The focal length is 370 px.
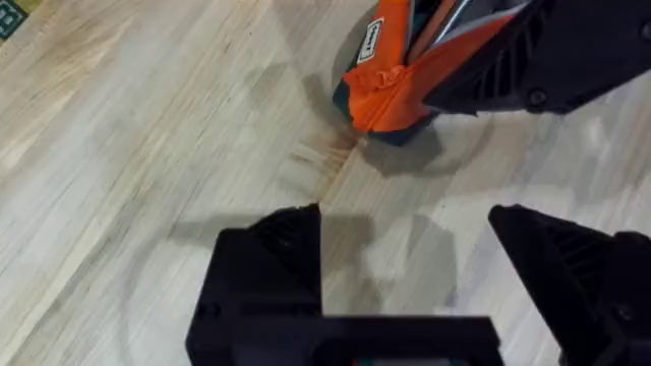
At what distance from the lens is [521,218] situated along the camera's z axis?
0.648 feet

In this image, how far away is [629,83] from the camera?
371mm

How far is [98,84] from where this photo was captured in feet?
1.046

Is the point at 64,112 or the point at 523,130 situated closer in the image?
the point at 64,112

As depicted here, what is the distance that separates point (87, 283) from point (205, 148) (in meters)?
0.141

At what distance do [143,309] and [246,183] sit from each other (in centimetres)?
12.9

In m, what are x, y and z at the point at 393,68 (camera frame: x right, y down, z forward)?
(0.049, -0.081, 0.255)

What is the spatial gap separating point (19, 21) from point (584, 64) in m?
0.410

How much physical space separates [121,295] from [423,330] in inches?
11.04

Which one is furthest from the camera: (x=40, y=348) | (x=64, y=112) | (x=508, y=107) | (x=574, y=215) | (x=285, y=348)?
(x=574, y=215)

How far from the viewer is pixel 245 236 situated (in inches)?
5.47

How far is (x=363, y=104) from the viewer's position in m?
0.288

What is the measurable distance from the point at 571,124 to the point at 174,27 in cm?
38.3

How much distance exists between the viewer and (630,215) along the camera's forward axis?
0.349 metres

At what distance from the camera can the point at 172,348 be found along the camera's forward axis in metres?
0.292

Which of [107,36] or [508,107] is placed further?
[107,36]

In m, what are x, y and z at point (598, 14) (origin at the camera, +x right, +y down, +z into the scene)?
(0.098, -0.061, 0.131)

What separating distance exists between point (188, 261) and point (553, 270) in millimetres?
255

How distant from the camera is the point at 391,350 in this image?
3.48 inches

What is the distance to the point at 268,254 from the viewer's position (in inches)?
5.11

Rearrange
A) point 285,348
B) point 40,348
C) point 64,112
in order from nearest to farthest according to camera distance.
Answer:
point 285,348
point 40,348
point 64,112

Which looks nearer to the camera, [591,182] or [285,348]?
[285,348]

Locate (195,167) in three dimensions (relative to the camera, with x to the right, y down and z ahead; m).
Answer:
(-0.108, -0.017, 0.316)
